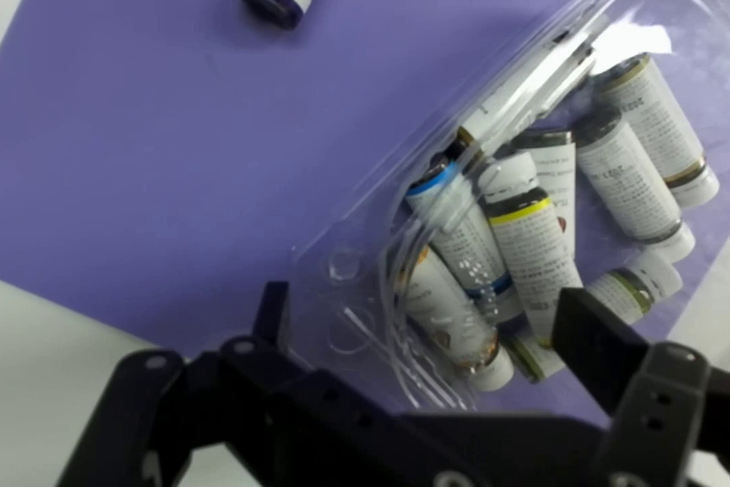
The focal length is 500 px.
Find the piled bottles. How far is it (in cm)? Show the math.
Position in the image: (626, 178)
Opposite edges: (404, 307), (695, 135)
Span in the image = sqrt((695 - 404)**2 + (307 - 135)**2) = 338 px
Real span ~ 14.4 cm
Depth = focal length * real span / span in the image = 500 * 14.4 / 338 = 21.3 cm
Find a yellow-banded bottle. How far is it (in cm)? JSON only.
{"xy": [532, 250], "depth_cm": 18.8}
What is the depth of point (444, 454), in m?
0.075
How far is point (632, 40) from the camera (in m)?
0.218
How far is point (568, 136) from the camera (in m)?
0.198
